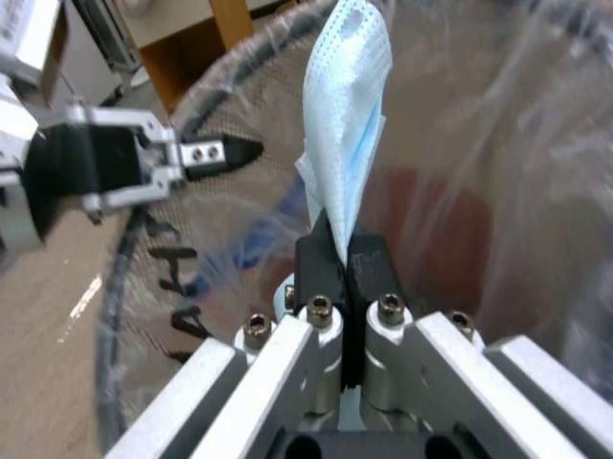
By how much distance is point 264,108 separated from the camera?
0.759 feet

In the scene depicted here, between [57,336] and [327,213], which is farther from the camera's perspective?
[57,336]

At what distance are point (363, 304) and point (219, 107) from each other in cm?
17.0

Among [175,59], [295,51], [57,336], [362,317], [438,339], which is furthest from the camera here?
[175,59]

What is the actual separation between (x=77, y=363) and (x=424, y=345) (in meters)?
0.953

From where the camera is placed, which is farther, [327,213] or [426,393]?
[327,213]

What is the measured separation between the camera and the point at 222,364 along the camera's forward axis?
0.239 feet

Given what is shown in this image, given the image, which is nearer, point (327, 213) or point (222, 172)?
point (327, 213)

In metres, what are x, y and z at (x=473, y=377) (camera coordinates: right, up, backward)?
(0.034, -0.023, -0.064)

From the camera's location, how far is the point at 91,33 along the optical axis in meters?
1.976

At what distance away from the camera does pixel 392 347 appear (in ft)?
0.276

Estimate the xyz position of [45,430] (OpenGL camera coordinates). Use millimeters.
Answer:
(-581, -335, -687)

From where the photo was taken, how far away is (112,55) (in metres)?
2.150

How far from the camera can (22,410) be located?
74.3 centimetres

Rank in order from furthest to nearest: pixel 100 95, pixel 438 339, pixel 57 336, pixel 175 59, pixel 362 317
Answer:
1. pixel 100 95
2. pixel 175 59
3. pixel 57 336
4. pixel 362 317
5. pixel 438 339

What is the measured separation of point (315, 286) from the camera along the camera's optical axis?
10.0 centimetres

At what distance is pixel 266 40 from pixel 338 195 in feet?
0.470

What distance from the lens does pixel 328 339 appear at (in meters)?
0.086

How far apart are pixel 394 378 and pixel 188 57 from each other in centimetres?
170.4

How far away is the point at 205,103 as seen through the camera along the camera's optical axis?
0.217 metres

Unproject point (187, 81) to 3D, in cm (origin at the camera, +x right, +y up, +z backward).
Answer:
(-58.1, 53.9, -150.4)

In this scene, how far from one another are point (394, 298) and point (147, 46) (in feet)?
4.954

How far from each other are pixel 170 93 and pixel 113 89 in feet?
2.866
